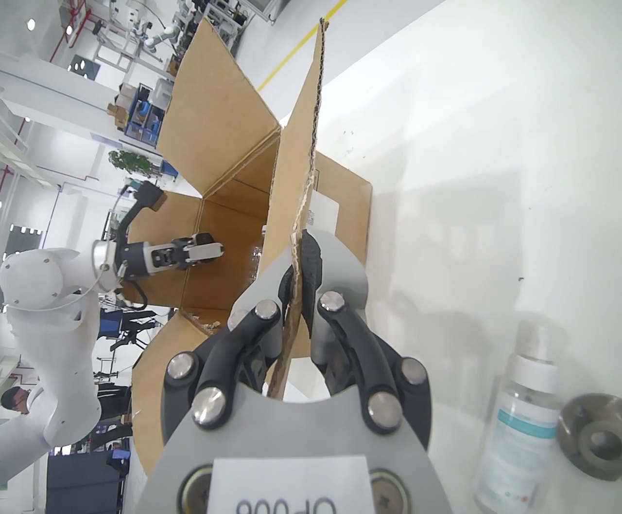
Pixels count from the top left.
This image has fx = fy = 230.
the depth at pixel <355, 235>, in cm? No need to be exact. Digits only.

29

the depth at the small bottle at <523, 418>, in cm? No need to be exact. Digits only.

14

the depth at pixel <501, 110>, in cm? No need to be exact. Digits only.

22

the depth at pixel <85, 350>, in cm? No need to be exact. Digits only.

37

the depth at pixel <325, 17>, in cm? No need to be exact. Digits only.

181

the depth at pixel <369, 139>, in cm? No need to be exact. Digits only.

36

